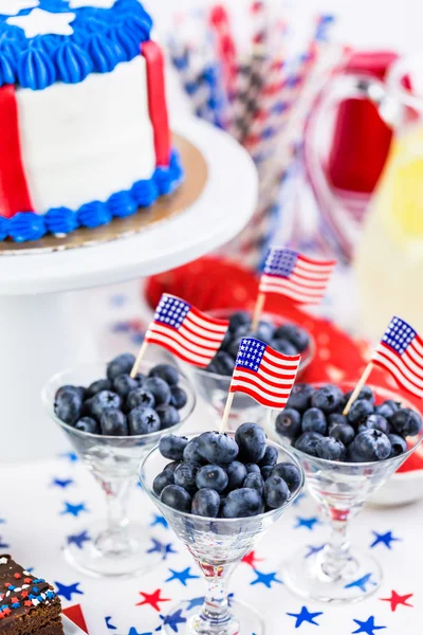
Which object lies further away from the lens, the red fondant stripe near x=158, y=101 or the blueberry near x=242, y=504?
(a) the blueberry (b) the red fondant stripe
b
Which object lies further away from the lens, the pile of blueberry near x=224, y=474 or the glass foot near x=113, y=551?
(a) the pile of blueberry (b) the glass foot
b
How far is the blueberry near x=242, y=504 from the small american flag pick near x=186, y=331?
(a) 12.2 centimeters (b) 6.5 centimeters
a
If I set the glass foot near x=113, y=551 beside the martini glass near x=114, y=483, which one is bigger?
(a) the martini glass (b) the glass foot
a
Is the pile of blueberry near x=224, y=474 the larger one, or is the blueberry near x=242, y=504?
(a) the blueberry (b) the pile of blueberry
b
